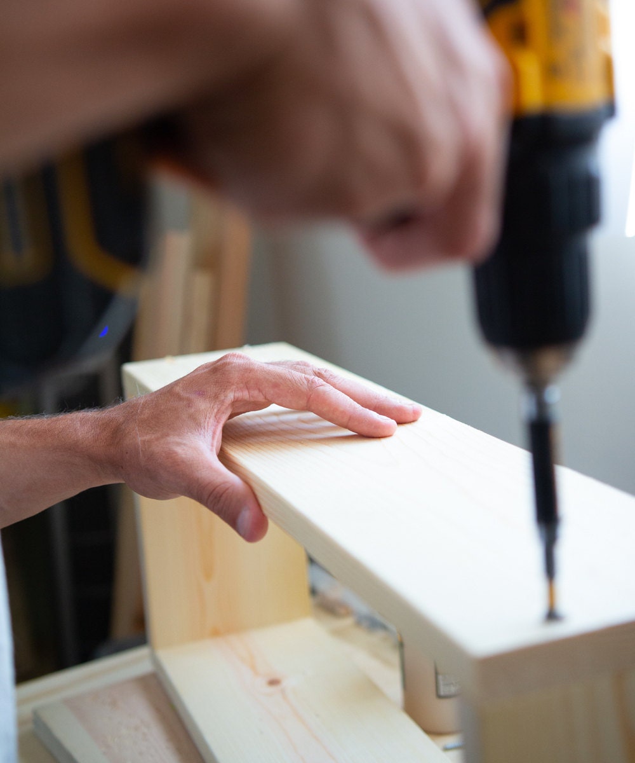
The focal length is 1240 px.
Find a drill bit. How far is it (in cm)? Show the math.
Pixel: (545, 477)
Endpoints: (540, 383), (552, 618)
Size in pixels = √((552 − 540)² + (618 − 383)²) = 235 px
True size ≈ 10.0 cm
Distance = focal length × true size / size in pixels = 1240 × 10.0 / 235 = 52.8 cm
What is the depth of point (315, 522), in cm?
64.1
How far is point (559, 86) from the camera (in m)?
0.45
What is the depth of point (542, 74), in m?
0.45
